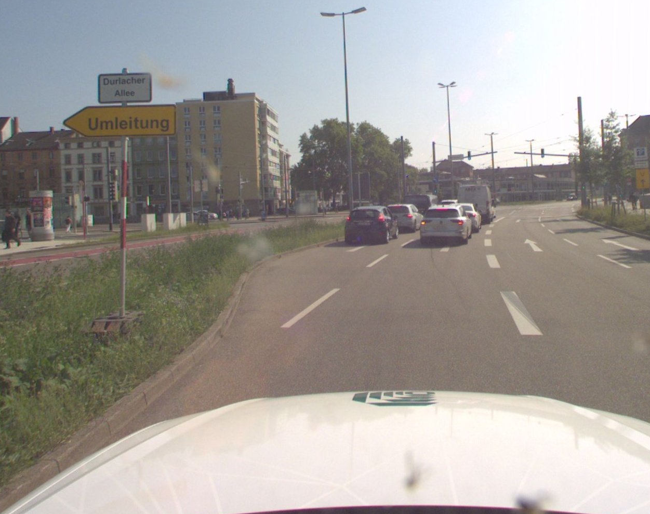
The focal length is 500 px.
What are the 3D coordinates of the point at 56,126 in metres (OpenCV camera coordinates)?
(-2.85, -1.42, 5.73)

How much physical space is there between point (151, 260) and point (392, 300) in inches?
256

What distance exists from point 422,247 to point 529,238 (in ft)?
17.7

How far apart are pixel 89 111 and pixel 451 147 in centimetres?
4473

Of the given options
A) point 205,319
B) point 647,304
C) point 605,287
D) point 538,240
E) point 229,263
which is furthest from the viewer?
point 538,240

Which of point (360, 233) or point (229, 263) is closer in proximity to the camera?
point (229, 263)

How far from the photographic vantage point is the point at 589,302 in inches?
285

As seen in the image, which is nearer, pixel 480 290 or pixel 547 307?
pixel 547 307

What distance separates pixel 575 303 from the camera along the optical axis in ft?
23.4

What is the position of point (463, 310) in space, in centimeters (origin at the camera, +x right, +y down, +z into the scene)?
(198, 73, 702)

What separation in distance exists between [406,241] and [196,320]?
14.6 metres

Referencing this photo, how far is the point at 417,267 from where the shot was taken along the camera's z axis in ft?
39.0

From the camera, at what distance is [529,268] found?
1092 centimetres

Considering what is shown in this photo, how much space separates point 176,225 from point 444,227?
2118 cm

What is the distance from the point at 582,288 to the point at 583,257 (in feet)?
17.0

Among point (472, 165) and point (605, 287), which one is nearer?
point (605, 287)

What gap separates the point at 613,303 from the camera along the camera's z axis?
703 cm

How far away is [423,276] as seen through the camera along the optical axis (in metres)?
10.5

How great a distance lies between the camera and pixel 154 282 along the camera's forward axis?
8.95 m

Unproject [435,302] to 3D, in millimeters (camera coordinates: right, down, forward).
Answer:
(1722, 679, 7655)

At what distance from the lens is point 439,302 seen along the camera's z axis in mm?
7630

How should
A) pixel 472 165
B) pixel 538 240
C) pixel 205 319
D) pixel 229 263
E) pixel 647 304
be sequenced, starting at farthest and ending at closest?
pixel 472 165 → pixel 538 240 → pixel 229 263 → pixel 647 304 → pixel 205 319

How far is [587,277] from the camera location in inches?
376
